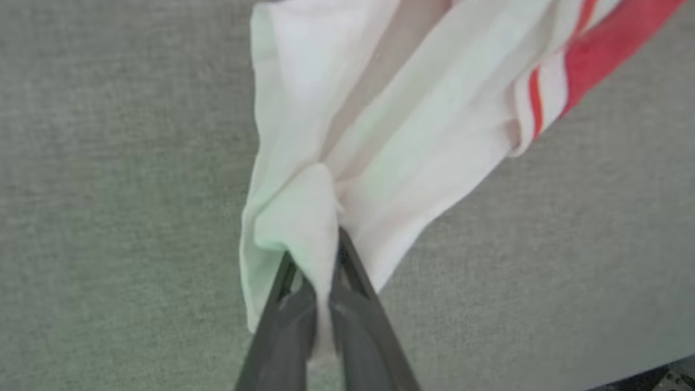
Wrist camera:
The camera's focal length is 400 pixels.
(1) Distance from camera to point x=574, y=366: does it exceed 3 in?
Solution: yep
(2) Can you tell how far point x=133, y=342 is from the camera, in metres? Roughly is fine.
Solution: 0.12 m
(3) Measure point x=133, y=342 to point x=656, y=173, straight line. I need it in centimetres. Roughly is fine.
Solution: 19 cm
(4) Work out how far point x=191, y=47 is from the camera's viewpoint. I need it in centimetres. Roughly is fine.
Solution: 11 cm
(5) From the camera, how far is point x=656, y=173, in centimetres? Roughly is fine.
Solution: 15 cm
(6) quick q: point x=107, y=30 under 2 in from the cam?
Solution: nope
